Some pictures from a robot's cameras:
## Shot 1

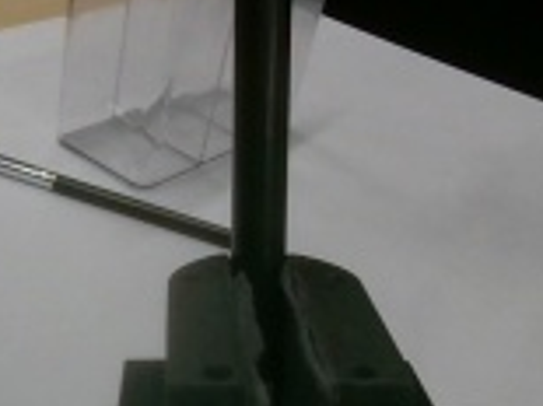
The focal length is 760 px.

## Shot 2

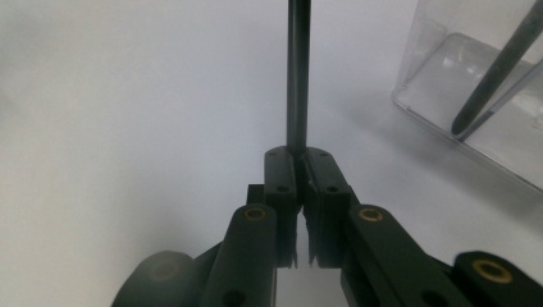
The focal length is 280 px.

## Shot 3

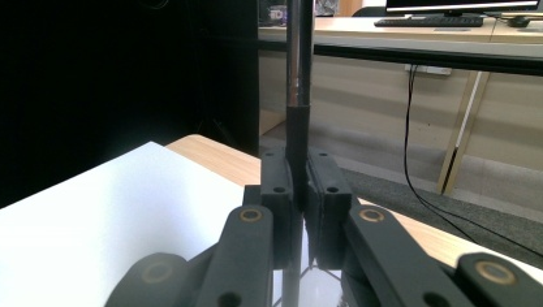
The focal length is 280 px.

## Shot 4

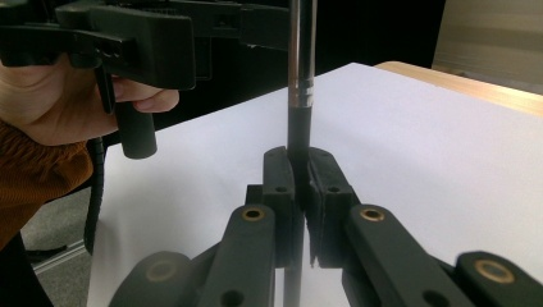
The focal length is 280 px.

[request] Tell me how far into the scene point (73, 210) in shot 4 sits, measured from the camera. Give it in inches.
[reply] 61.4
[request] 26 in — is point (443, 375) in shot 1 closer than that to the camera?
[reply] yep
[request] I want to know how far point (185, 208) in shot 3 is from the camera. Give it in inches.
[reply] 15.5
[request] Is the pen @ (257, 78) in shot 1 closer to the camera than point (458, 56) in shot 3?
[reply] yep
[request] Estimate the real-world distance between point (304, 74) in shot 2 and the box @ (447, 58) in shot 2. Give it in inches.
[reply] 4.7
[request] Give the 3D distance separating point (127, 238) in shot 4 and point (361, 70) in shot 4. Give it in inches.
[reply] 18.6
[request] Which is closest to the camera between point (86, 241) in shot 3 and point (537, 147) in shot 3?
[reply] point (86, 241) in shot 3
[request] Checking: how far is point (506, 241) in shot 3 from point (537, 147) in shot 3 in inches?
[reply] 15.9
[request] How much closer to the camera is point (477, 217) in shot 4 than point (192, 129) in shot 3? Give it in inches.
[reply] 37.3
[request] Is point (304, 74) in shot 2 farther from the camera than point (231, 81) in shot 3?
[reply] nope
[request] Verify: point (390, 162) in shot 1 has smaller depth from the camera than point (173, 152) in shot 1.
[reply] nope
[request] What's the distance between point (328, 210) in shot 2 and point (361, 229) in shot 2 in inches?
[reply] 0.4
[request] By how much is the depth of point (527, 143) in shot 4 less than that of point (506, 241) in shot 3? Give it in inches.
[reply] 35.0
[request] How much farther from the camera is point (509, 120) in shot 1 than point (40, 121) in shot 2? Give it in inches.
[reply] 11.7
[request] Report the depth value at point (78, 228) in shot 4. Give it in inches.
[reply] 55.9
